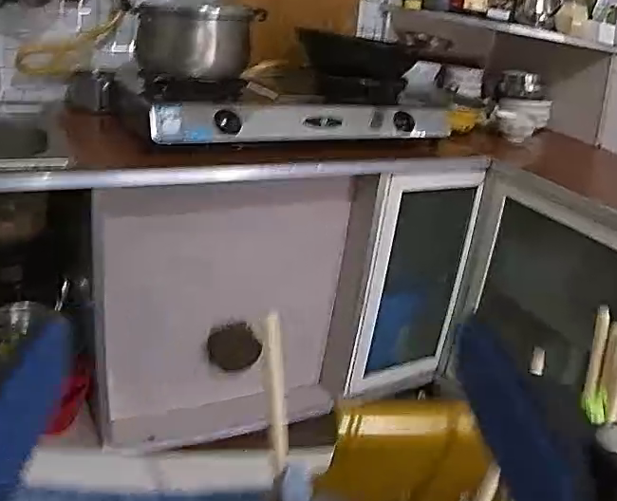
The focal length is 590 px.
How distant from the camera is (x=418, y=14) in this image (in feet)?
5.42

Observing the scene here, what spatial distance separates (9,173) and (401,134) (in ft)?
2.69

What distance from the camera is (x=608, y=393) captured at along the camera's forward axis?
0.769ft

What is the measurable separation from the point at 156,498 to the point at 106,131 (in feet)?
3.04

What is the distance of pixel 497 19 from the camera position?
1581 mm

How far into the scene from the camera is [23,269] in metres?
1.36

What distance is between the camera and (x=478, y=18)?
5.112 feet

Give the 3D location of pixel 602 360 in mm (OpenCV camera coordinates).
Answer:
(151, 60, 273)

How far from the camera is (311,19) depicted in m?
1.58

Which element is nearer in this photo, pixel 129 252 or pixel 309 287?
pixel 129 252

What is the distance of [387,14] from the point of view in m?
1.73

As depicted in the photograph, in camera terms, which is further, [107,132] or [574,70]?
[574,70]

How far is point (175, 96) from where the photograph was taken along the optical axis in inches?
42.32

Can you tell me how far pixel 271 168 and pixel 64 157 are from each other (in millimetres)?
373

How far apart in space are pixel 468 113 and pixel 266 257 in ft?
2.32

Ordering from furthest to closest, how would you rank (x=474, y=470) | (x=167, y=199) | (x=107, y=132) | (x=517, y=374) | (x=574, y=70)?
(x=574, y=70) → (x=107, y=132) → (x=167, y=199) → (x=474, y=470) → (x=517, y=374)

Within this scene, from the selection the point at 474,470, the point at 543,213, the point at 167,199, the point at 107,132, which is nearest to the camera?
the point at 474,470

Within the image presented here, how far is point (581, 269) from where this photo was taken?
3.893 ft

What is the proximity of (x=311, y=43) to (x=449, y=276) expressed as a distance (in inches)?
26.51

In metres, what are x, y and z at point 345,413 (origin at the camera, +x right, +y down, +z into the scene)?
(0.016, 0.066, 0.230)

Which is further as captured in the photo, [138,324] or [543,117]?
[543,117]

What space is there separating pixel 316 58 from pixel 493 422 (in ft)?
4.34

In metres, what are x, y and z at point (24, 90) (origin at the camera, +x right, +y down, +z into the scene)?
(-0.687, -0.375, 1.263)
